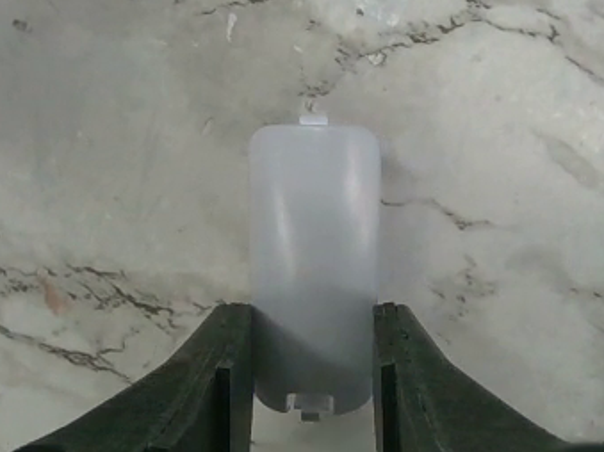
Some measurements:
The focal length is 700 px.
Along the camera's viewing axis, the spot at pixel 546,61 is 16.4 cm out.
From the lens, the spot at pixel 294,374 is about 14.9 cm away.
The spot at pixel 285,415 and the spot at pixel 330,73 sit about 8.8 cm from each other.
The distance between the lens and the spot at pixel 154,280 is 18.2 cm.
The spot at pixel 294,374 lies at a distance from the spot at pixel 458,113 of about 7.3 cm.
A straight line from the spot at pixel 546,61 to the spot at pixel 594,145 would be 2.3 cm long.
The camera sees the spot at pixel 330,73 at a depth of 17.0 cm.
